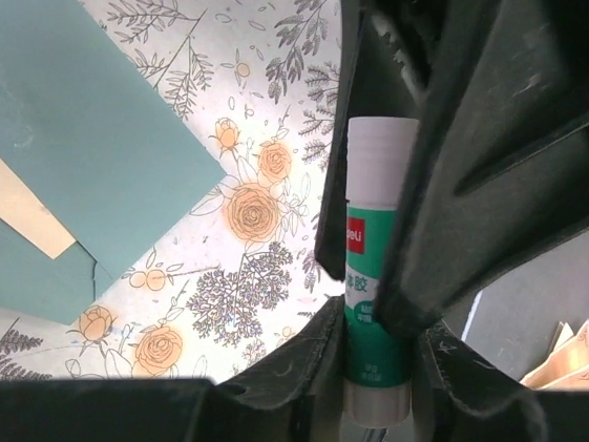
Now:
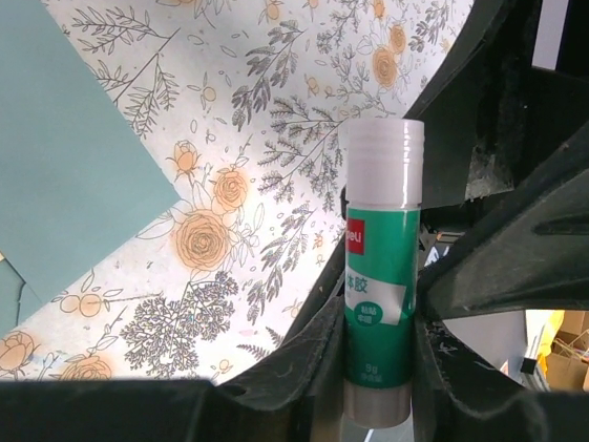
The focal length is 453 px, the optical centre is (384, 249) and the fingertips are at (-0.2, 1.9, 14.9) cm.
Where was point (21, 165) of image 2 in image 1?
[79, 155]
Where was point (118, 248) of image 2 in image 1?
[174, 225]
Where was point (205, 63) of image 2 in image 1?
[235, 40]
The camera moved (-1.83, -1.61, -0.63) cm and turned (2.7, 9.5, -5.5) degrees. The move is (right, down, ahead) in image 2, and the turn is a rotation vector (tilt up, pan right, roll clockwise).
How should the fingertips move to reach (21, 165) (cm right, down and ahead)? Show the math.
Match in image 1: (79, 155)
Lens distortion: small
Corrected for the turn = (79, 155) rotated by (-2.7, -9.5, 5.5) degrees = (-29, 129)
Disparity in x = -29 − 21 = -50 px
Pixels from centre = -29 − 384 = -413 px
Depth = (focal length × move right − pixels from centre × move ahead) / disparity = (453 × (-1.83) − (-413) × (-0.63)) / (-50) = (-828.99 − 260.19) / (-50) = -1089.18 / (-50) = 21.8 cm
Right of the camera ≈ -17.7 cm
Down from the camera ≈ -4.1 cm
Offset = (right, down, depth) − fingertips = (-17.7, -4.1, 21.8) − (-0.2, 1.9, 14.9) = (-17.5, -6.0, 6.9) cm
Would closing now pinch that exact spot? no
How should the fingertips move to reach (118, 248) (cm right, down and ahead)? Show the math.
Match in image 1: (174, 225)
Lens distortion: small
Corrected for the turn = (174, 225) rotated by (-2.7, -9.5, 5.5) degrees = (78, 219)
Disparity in x = 78 − 118 = -40 px
Pixels from centre = 78 − 384 = -306 px
Depth = (focal length × move right − pixels from centre × move ahead) / disparity = (453 × (-1.83) − (-306) × (-0.63)) / (-40) = (-828.99 − 192.78) / (-40) = -1021.77 / (-40) = 25.5 cm
Right of the camera = (x − centre x) × depth / focal length = (118 − 384) × 25.5 / 453 = -15.0 cm
Down from the camera = (y − centre y) × depth / focal length = (248 − 249) × 25.5 / 453 = -0.1 cm
Offset = (right, down, depth) − fingertips = (-15.0, -0.1, 25.5) − (-0.2, 1.9, 14.9) = (-14.8, -2.0, 10.6) cm
Would closing now pinch that exact spot? no
